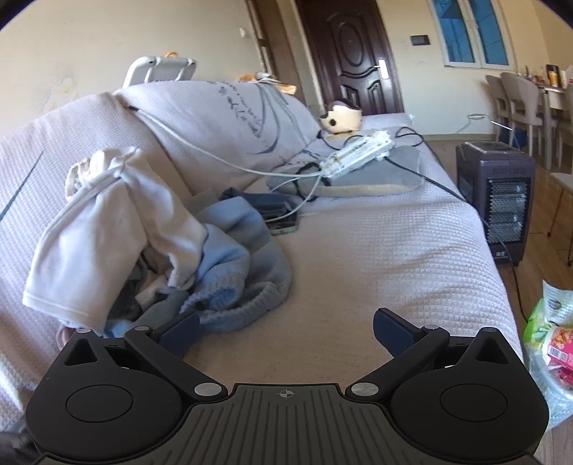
Operator: What is the Euclidean distance between the spot at (176, 259) and the spot at (372, 154)?
a) 46.2 centimeters
b) 66.7 centimeters
Robot: a
Operator: what's the gap in depth from the spot at (186, 342) to the spot at (372, 154)
a) 105.0 centimeters
b) 45.3 centimeters
c) 68.9 centimeters
Robot: b
Operator: In terms of depth, which comes first from the camera: the spot at (130, 114) or the spot at (254, 80)?
a) the spot at (254, 80)
b) the spot at (130, 114)
Robot: b
